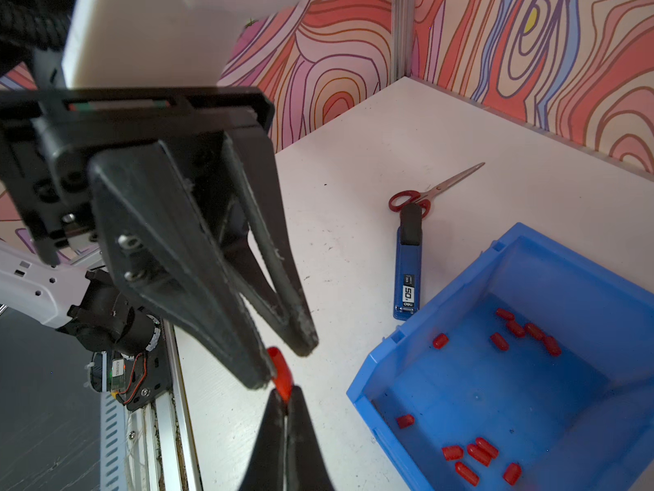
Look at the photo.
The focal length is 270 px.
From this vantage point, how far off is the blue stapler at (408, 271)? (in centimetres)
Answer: The depth is 38.6 cm.
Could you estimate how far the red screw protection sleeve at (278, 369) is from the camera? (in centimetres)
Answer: About 9.0 cm.
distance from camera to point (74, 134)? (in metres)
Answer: 0.070 m.
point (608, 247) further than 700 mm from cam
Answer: No
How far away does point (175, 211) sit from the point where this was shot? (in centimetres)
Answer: It's 8.0 cm away.
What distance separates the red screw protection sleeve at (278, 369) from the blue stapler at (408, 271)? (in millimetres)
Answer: I get 320 mm.
